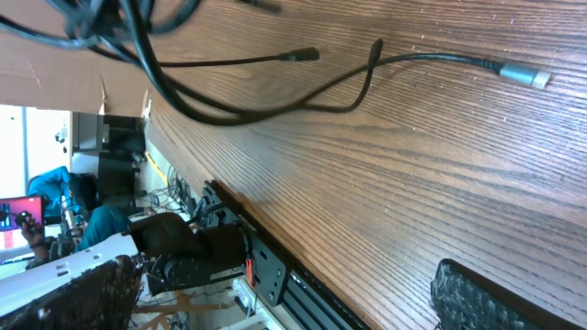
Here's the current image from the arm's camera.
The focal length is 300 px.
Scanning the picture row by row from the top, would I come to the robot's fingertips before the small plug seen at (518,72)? no
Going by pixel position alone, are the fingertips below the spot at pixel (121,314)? no
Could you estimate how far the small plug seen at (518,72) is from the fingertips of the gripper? ~22.3 cm
